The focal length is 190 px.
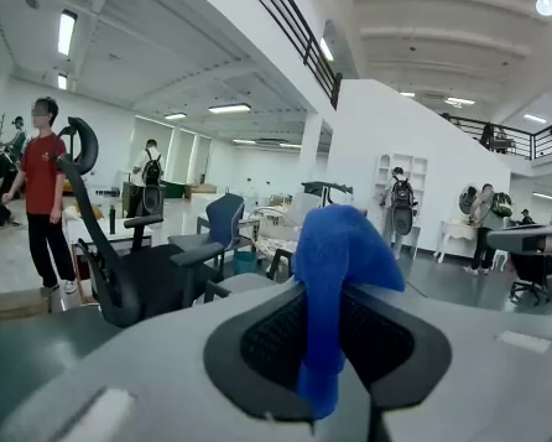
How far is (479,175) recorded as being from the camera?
231.2 cm

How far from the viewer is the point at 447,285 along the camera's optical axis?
1.848m

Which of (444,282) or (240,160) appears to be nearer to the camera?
(444,282)

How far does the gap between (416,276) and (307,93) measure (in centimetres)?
326.8

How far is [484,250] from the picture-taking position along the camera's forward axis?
198.7 cm

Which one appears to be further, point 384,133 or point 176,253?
point 384,133

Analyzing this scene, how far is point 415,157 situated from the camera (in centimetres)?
281.0

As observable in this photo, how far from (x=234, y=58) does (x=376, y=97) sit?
3106 mm

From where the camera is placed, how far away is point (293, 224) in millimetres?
2179

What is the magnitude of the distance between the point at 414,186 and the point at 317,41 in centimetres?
348.9

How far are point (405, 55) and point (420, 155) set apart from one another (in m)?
4.617

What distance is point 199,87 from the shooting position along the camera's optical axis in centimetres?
327.6

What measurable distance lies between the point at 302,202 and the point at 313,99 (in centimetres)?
194.3

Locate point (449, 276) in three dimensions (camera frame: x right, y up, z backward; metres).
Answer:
(2.530, -0.959, -2.066)

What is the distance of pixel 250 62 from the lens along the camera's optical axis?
80.71 inches

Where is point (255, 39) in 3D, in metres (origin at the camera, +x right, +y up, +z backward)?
(-0.314, 1.849, -1.440)

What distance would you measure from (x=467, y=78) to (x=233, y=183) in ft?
31.247

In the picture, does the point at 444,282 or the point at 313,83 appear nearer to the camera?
the point at 444,282

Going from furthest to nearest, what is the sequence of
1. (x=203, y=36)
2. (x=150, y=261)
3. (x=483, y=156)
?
(x=483, y=156) > (x=203, y=36) > (x=150, y=261)

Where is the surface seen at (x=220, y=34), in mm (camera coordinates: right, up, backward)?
(-790, 2158, -1609)

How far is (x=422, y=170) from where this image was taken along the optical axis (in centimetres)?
280.2

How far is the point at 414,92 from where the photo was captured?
5.251 m

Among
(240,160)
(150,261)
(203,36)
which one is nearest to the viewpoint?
(150,261)
